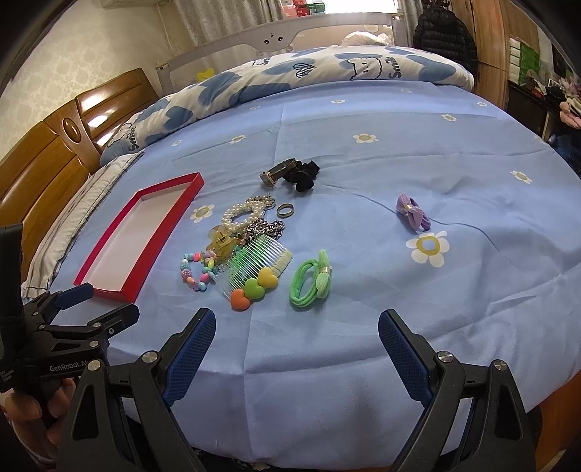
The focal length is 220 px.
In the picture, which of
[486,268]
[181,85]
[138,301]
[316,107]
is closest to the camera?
[486,268]

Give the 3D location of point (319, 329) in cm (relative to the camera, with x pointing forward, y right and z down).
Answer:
(17.8, 2.0, 6.6)

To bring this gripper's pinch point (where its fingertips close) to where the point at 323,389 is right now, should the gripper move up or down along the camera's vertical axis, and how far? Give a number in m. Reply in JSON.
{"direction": "down", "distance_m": 0.068}

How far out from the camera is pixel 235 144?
511 mm

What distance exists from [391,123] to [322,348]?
502 mm

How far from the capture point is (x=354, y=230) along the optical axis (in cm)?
24.6

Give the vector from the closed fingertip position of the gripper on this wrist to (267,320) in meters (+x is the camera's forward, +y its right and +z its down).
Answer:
(0.063, -0.026, 0.027)

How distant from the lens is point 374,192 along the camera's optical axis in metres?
0.28

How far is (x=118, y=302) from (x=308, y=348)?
0.28 meters

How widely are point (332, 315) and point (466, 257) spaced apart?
0.15 m

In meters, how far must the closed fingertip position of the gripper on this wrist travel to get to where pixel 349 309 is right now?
0.07

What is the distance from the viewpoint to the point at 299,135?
1.501ft

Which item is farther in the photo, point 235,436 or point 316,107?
point 316,107

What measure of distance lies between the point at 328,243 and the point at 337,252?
0.64 inches

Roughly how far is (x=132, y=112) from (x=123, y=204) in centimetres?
122.9

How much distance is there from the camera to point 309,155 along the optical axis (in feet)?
1.27

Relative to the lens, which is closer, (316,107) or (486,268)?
(486,268)

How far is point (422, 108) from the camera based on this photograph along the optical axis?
0.49m

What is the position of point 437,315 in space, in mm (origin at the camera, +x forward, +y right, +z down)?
(154, 119, 55)

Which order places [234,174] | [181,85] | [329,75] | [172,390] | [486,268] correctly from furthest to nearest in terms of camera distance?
[181,85] → [329,75] → [234,174] → [486,268] → [172,390]

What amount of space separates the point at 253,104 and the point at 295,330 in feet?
2.96

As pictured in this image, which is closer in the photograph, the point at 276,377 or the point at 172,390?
the point at 172,390

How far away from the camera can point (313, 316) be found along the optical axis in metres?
0.19

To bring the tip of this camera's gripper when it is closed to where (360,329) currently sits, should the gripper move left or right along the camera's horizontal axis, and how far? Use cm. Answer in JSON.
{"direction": "right", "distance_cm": 5.2}

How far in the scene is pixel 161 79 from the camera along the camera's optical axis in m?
1.19

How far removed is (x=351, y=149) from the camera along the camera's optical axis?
1.239ft

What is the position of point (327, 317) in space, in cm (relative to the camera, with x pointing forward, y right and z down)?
(18.4, 2.7, 5.8)
